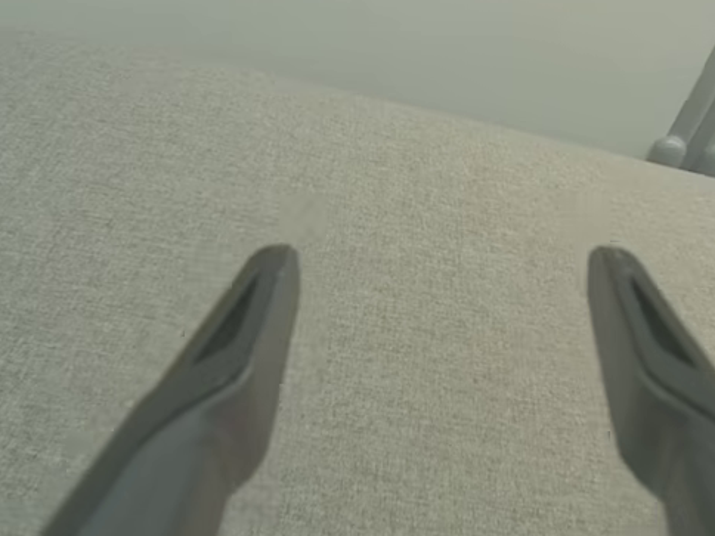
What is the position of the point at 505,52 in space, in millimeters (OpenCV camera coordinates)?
(155, -224, 719)

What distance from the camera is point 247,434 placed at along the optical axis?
0.278 ft

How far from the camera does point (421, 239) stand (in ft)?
1.12

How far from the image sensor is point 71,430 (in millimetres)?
244

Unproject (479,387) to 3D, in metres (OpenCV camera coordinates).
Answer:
(0.049, 0.047, 0.281)

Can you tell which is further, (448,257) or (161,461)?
(448,257)

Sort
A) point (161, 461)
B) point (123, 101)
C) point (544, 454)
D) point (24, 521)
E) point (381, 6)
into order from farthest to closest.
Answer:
point (381, 6) → point (123, 101) → point (544, 454) → point (24, 521) → point (161, 461)

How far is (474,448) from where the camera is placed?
0.858ft

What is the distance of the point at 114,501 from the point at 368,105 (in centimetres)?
40.0

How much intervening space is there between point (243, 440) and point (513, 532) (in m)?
0.18

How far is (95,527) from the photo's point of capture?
66 mm

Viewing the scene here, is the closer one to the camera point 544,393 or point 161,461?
point 161,461

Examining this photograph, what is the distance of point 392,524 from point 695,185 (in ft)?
1.08

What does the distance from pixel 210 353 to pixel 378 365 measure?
0.643ft

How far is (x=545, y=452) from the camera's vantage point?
0.866 ft

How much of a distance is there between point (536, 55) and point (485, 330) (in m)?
0.50

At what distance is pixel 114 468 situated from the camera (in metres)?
0.07

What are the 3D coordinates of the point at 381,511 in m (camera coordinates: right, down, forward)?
(0.009, 0.080, 0.239)

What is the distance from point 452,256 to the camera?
0.34 m

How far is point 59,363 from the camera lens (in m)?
0.26

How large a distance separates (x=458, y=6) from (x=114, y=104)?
0.42 metres

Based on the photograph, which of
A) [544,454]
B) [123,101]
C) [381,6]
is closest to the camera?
[544,454]
